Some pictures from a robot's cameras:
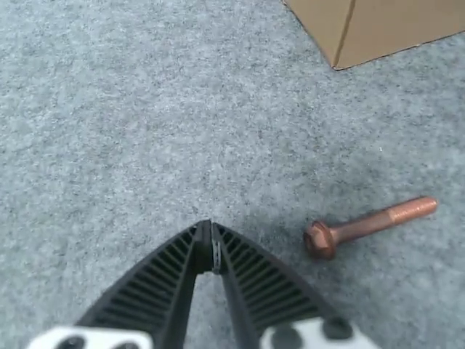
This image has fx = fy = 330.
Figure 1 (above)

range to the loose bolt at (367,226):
0.170 m.
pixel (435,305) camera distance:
0.160 m.
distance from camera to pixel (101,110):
0.227 m.
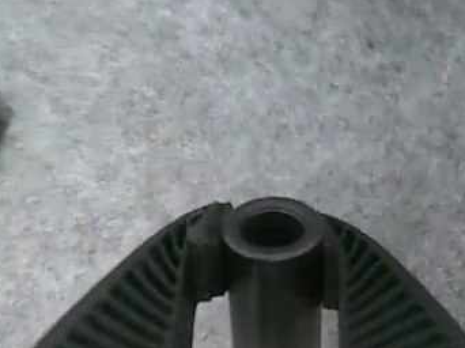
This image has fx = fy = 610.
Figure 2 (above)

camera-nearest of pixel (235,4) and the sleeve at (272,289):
The sleeve at (272,289).
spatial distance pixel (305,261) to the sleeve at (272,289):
0.008 m.
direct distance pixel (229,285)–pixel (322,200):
0.110 m.
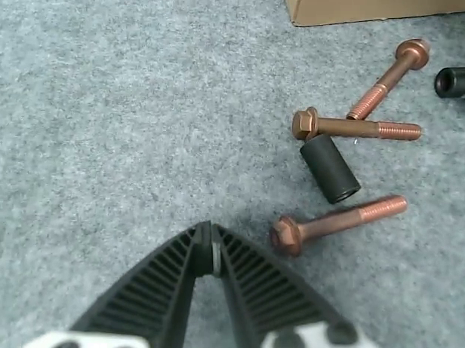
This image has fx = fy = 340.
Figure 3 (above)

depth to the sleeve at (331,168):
0.176 m.
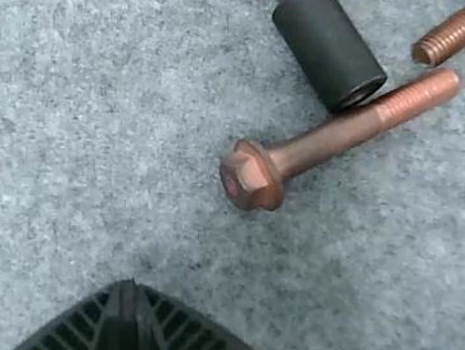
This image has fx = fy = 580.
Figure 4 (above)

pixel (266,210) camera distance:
0.163 m.
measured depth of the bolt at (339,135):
0.162 m.
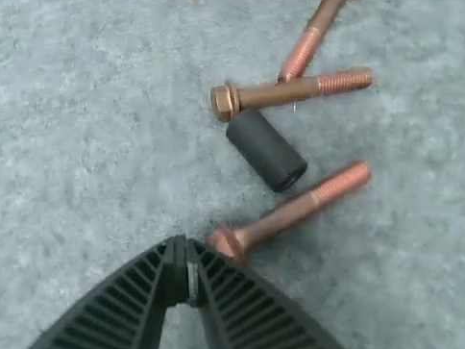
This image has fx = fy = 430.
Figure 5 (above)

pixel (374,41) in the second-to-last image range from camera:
0.184 m.
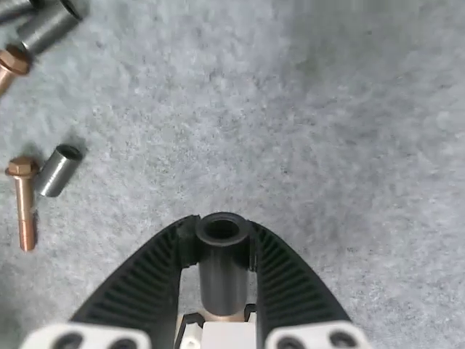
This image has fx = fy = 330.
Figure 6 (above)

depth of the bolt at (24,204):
0.235 m.
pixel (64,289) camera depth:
0.269 m.
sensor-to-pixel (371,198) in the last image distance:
0.240 m.
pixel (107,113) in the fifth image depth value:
0.204 m.
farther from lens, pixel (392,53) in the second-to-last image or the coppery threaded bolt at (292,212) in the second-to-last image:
Pixel (392,53) in the second-to-last image.
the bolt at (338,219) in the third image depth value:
0.170 m.
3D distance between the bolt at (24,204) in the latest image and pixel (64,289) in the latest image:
0.081 m.
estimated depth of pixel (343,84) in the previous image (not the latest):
0.201 m.
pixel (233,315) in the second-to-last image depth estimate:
0.098 m.
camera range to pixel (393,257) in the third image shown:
0.174 m.
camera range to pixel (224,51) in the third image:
0.226 m.
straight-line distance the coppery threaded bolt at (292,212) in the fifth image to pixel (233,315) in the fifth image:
0.080 m.
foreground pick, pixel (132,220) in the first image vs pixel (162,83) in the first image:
Pixel (132,220) in the first image.
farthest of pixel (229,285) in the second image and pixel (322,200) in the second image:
Pixel (322,200) in the second image.
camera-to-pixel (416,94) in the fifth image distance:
0.207 m.
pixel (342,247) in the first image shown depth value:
0.175 m.
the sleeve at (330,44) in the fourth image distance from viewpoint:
0.164 m.
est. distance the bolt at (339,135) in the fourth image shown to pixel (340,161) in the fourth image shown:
0.011 m.
